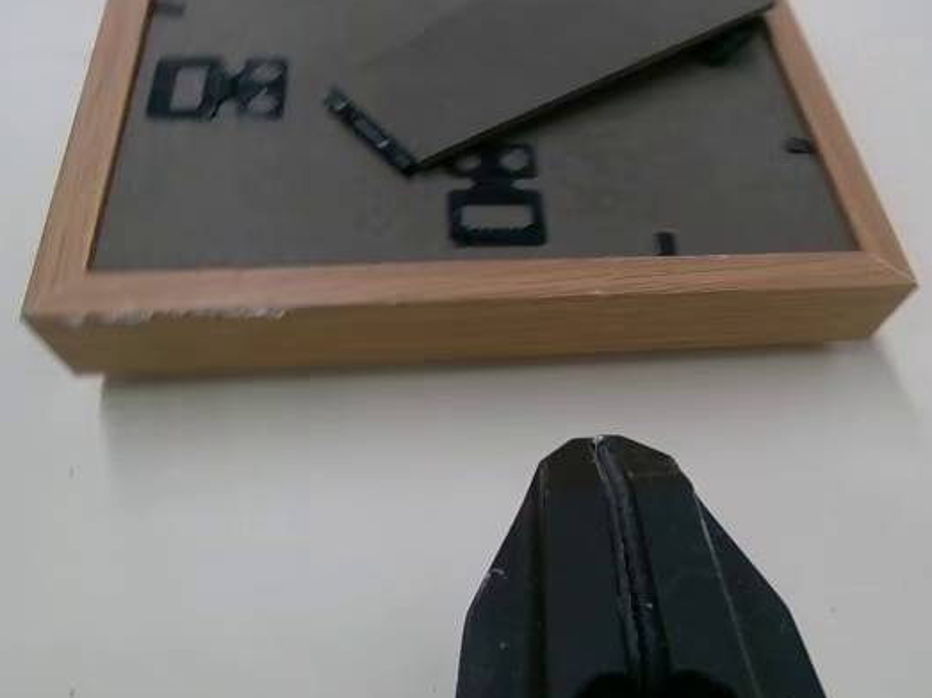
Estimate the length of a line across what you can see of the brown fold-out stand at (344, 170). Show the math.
True size ≈ 17.2 cm
Edge pixels: (61, 170), (863, 170)
Apparent size = 863 - 61 = 802 px
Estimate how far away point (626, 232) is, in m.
0.147
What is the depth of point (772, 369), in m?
0.156
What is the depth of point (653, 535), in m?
0.069
